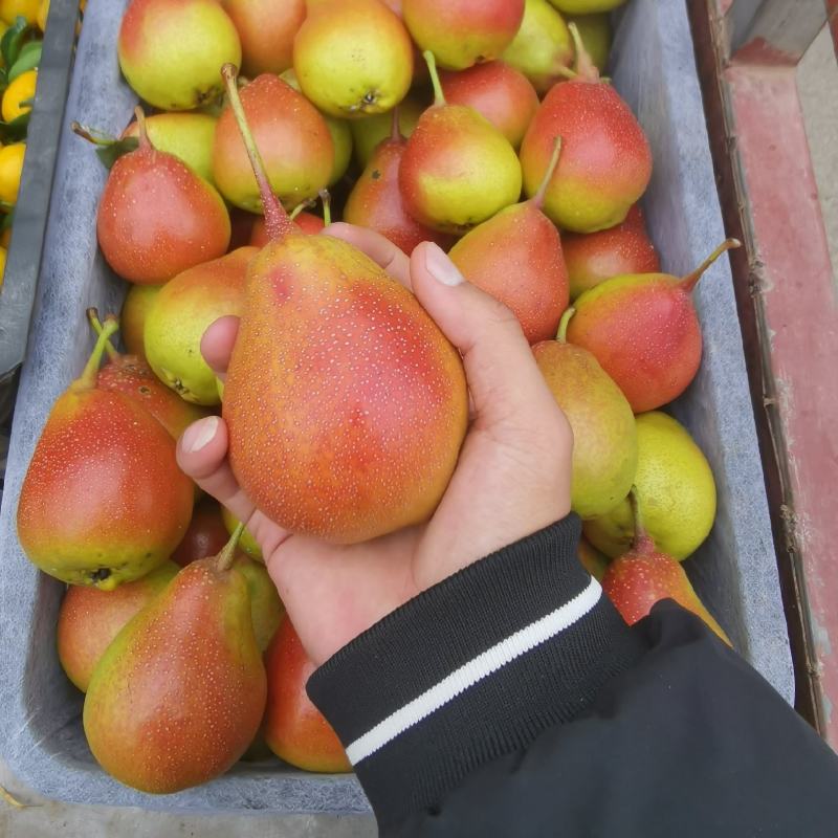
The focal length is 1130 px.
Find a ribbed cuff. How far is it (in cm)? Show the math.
Location: (471, 668)
Edge pixels: (349, 756), (597, 583)
Apparent size = √((597 − 349)² + (756 − 583)²) = 302 px
Real size ≈ 9.3 cm
Depth = focal length × real size / apparent size = 1130 × 9.3 / 302 = 34.8 cm
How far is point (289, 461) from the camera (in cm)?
33.3
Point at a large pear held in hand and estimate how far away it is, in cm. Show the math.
Location: (336, 389)
Edge pixels: (232, 70), (378, 531)
Apparent size = √((378 − 232)² + (531 − 70)²) = 484 px
Real size ≈ 14.5 cm
Depth = focal length × real size / apparent size = 1130 × 14.5 / 484 = 33.9 cm
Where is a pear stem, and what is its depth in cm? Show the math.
Location: (257, 162)
Edge pixels: (225, 64), (282, 236)
Apparent size = √((282 − 225)² + (236 − 64)²) = 181 px
Real size ≈ 5.7 cm
Depth = focal length × real size / apparent size = 1130 × 5.7 / 181 = 35.6 cm
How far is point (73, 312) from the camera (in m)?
0.492
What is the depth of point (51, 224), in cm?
51.2
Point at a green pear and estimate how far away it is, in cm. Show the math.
Location: (591, 424)
Edge pixels: (561, 317), (614, 506)
Apparent size = √((614 − 561)² + (506 − 317)²) = 196 px
Real size ≈ 7.7 cm
Depth = focal length × real size / apparent size = 1130 × 7.7 / 196 = 44.4 cm
